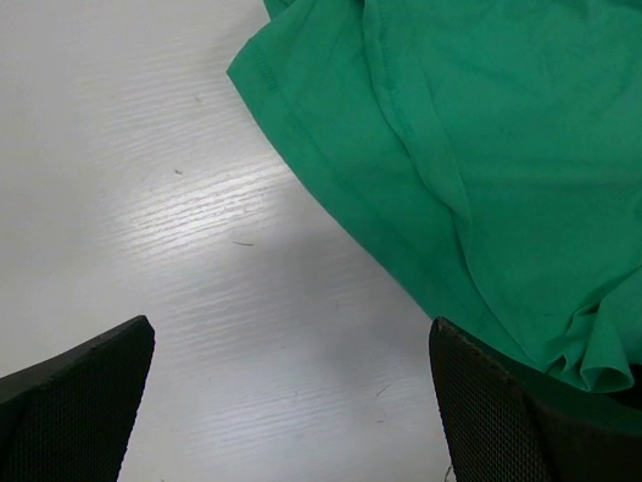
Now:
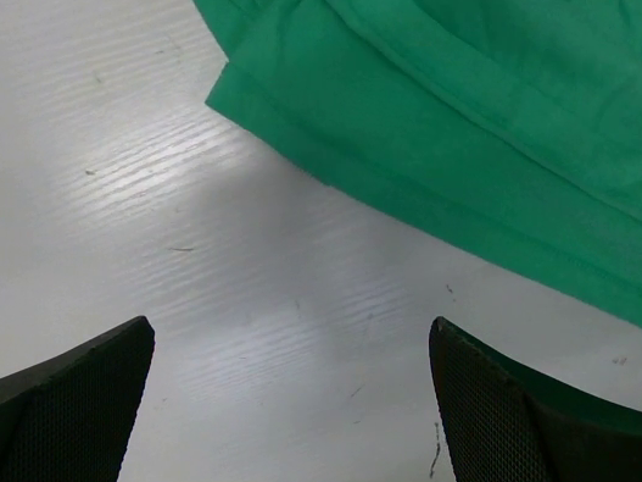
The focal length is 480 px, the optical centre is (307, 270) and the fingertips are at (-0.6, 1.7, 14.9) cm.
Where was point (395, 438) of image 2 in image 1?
[412, 444]
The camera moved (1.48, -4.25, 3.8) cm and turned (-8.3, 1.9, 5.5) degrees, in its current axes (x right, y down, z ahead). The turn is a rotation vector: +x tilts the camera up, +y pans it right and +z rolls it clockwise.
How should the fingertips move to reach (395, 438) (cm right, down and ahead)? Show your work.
Same point in image 1: (412, 444)
Lens distortion: small
With the camera's turn undone = (412, 444) rotated by (8.3, -1.9, -5.5) degrees = (404, 358)
Parallax in y = 358 - 438 = -80 px
Pixels from centre = 358 - 270 = 88 px
Depth = (focal length * move down - pixels from centre * move ahead) / parallax = (480 * (-4.25) - 88 * 3.8) / (-80) = (-2040 - 334.4) / (-80) = -2374.4 / (-80) = 29.7 cm
Right of the camera = (x - centre x) * depth / focal length = (395 - 307) * 29.7 / 480 = 5.4 cm
Down from the camera = (y - centre y) * depth / focal length = (438 - 270) * 29.7 / 480 = 10.4 cm
From the fingertips = (right, down, depth) - fingertips = (5.4, 10.4, 29.7) - (-0.6, 1.7, 14.9) = (6.0, 8.7, 14.8) cm
Between the fingers? no
